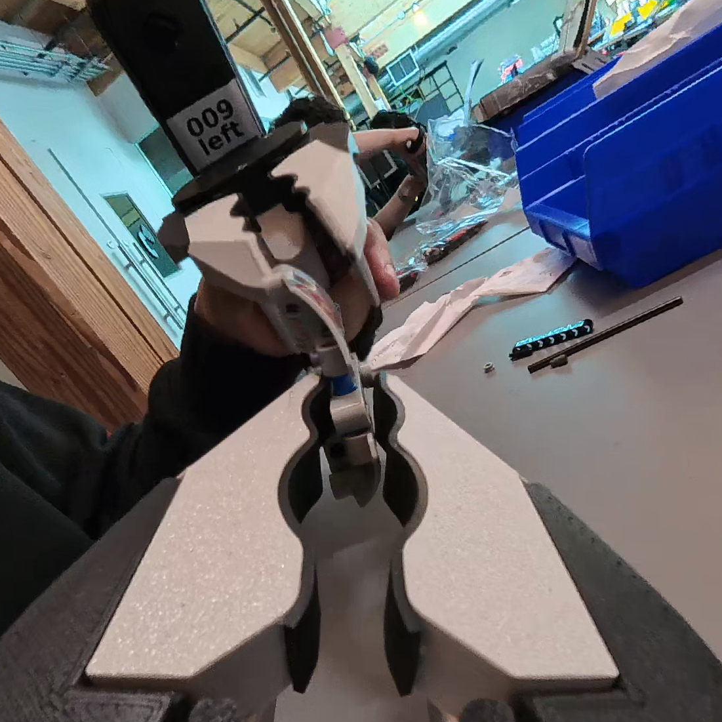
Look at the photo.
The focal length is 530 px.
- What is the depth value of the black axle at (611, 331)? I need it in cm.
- 33.7cm
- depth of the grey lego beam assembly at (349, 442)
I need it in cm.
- 12.5cm
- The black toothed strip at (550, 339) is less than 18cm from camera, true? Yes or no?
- No
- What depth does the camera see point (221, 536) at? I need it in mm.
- 79mm
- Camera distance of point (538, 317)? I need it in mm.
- 431mm
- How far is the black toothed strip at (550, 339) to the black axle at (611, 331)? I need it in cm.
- 4.2cm
